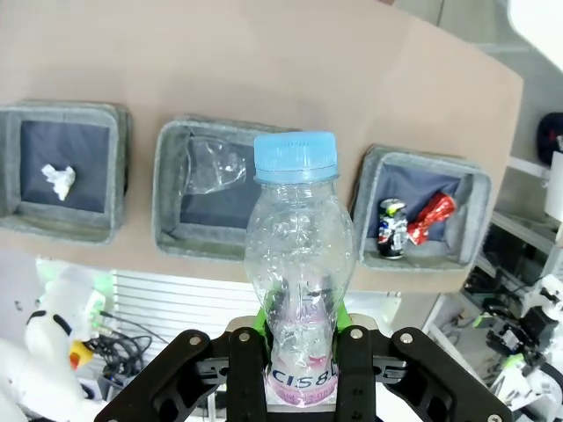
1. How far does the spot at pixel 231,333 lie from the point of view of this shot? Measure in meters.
I'd estimate 0.109 meters.
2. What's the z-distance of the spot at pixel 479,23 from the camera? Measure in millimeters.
1409 millimeters from the camera.
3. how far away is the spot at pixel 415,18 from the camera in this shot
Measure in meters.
Roughly 0.506 meters from the viewpoint.
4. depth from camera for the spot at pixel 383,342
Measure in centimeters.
Estimated at 10.8 centimeters.
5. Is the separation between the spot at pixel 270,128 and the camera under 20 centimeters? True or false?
false
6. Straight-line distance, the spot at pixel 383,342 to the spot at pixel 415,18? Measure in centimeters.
They're about 62.8 centimeters apart.
